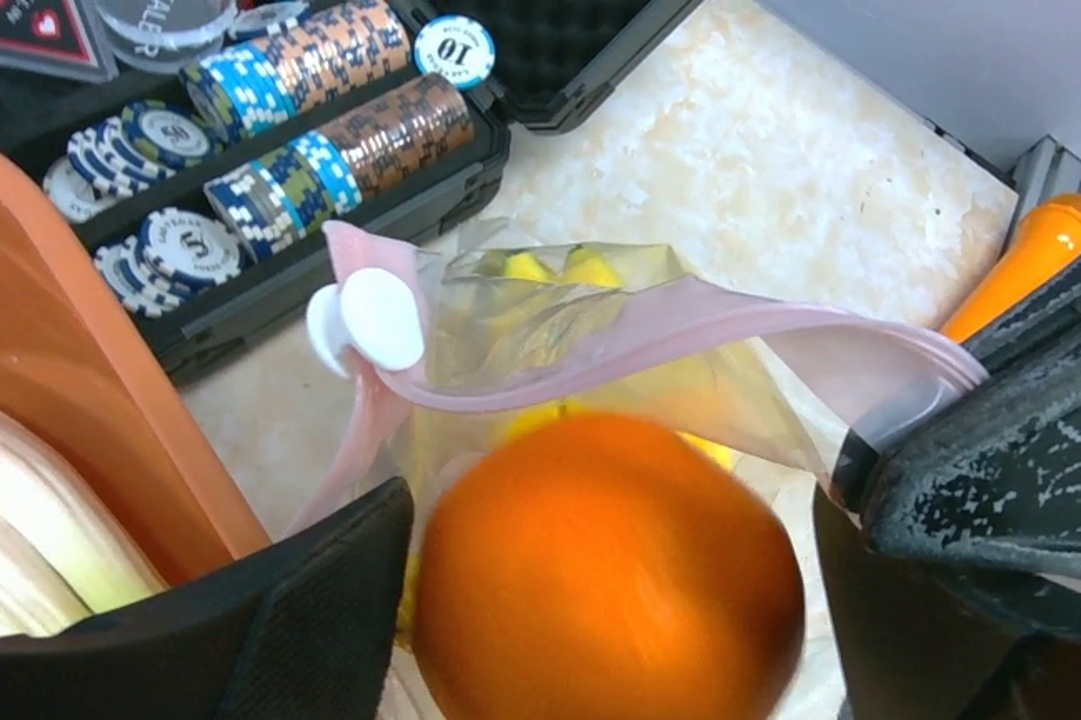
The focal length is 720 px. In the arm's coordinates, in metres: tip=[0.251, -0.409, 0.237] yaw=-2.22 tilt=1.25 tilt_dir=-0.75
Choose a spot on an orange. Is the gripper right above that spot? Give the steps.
Orange: pixel (608, 630)
Where the gripper would land: (618, 490)
Offset right in the picture ≈ -0.011 m
Offset up in the picture ≈ -0.030 m
Picture right, in the arm's axes = (cos(yaw), sin(yaw)) = (cos(-2.22), sin(-2.22)) = (-0.605, -0.797)
Picture up, in the arm's axes = (-sin(yaw), cos(yaw)) = (0.797, -0.605)
Move = offset right × picture right + offset up × picture up = -0.011 × (-0.605, -0.797) + (-0.030) × (0.797, -0.605) = (-0.017, 0.027) m
Goal = tip + move = (0.251, -0.409) + (-0.017, 0.027) = (0.234, -0.382) m
Length of the move = √((-0.017)² + 0.027²) = 0.032 m
Lined up (within 0.02 m)? 0.032 ≥ 0.02, so no
